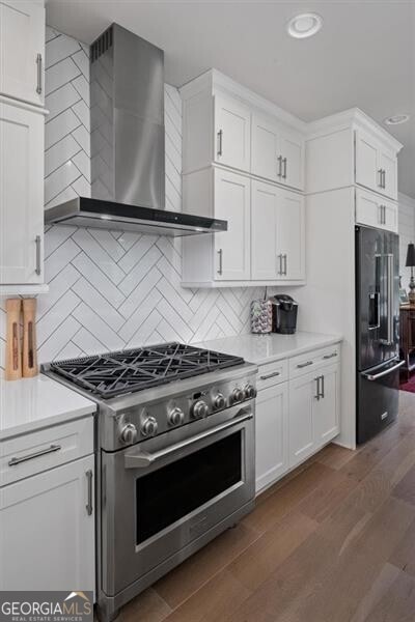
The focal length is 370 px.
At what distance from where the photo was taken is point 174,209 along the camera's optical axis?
8.40 ft

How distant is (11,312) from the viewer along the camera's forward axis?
173 cm

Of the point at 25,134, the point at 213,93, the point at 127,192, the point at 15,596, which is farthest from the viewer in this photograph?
the point at 213,93

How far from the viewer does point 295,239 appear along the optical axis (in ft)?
10.1

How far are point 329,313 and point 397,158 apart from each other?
2.19m

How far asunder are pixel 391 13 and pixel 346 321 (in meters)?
1.94

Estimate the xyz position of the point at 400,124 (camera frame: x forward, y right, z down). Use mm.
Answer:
(3158, 1666, -1604)

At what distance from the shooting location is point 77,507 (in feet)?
4.55

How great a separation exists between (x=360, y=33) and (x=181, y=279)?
68.3 inches

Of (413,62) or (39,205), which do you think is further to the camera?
(413,62)

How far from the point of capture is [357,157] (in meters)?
2.90

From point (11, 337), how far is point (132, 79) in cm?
148

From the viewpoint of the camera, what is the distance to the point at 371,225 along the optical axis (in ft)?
10.2

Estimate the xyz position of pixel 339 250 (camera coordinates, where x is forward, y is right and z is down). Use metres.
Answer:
(2.98, 1.07, -0.49)

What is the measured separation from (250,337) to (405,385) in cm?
281

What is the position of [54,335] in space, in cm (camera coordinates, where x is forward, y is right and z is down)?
(197, -82, 13)

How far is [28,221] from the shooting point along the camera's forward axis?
1600 mm

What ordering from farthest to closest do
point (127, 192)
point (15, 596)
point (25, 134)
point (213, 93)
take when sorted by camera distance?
1. point (213, 93)
2. point (127, 192)
3. point (25, 134)
4. point (15, 596)

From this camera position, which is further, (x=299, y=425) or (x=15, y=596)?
(x=299, y=425)

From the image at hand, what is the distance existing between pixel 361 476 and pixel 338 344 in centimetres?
97

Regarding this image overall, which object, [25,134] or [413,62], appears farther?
[413,62]

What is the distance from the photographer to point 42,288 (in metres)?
1.64

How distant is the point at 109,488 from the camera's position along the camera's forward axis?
4.65ft
